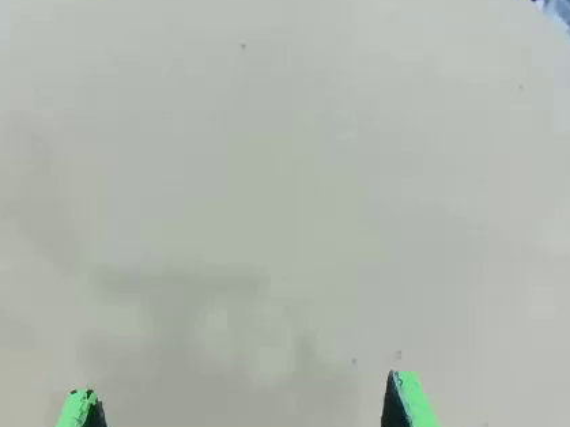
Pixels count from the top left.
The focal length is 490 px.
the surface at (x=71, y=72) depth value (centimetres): 23.8
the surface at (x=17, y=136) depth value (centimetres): 22.4
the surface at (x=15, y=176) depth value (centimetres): 21.9
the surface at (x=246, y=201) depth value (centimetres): 23.4
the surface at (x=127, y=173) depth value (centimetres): 22.8
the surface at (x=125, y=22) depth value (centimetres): 24.8
